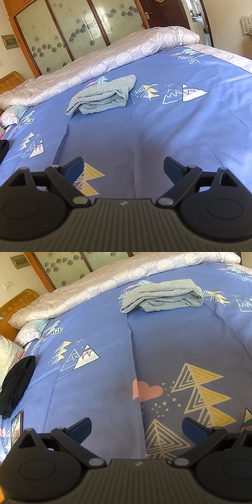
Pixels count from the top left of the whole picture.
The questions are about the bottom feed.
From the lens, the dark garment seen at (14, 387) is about 43.9 centimeters away.
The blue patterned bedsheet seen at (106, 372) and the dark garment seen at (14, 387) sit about 41.1 centimeters from each other.
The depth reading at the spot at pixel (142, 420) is 20.2 centimeters.
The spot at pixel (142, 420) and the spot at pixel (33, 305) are 155.7 centimeters apart.
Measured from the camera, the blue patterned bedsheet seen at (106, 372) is 32.3 centimeters away.
